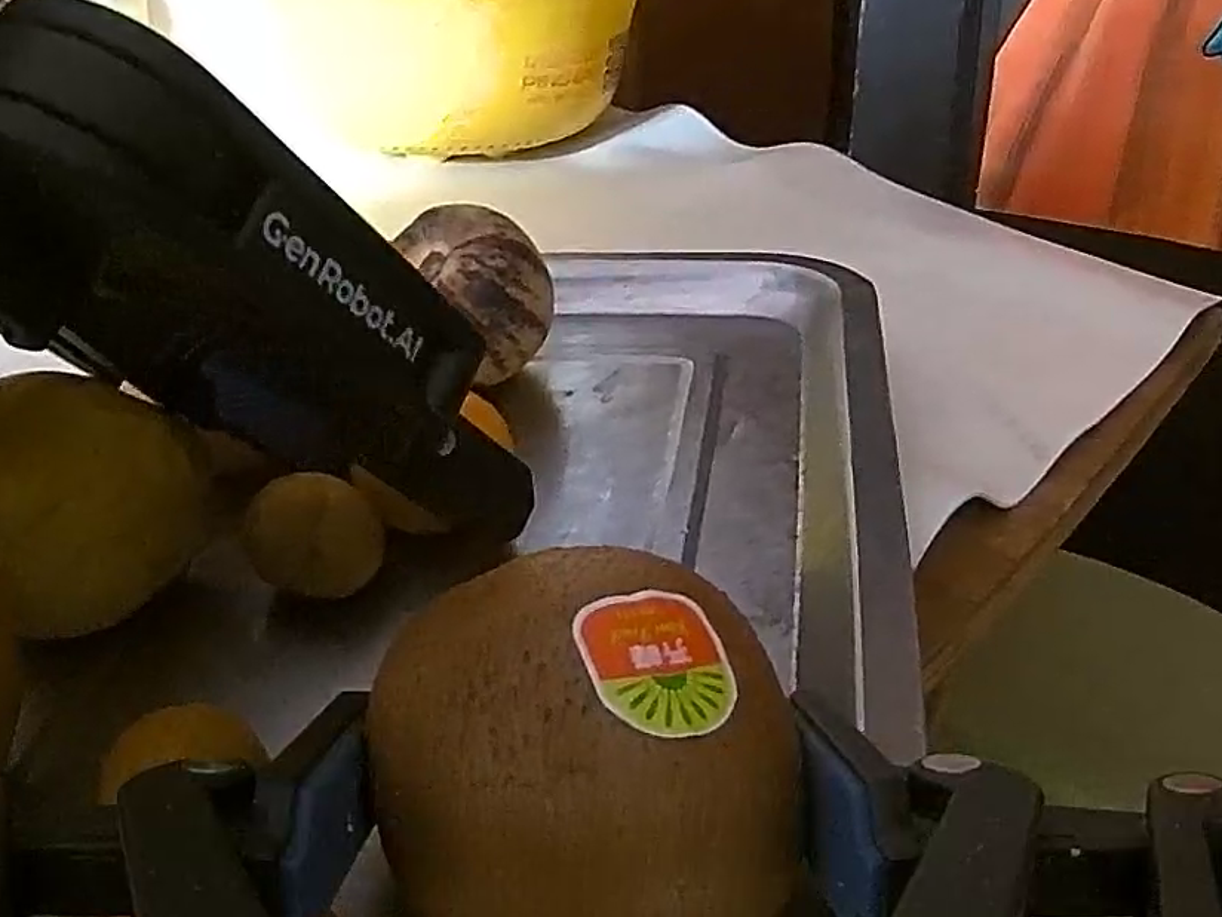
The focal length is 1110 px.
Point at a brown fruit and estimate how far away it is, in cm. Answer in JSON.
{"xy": [596, 850], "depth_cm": 10.5}
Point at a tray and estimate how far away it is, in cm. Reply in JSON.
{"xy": [703, 408], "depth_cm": 28.3}
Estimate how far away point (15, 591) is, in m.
0.178
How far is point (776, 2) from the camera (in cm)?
68.5
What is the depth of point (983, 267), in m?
0.416
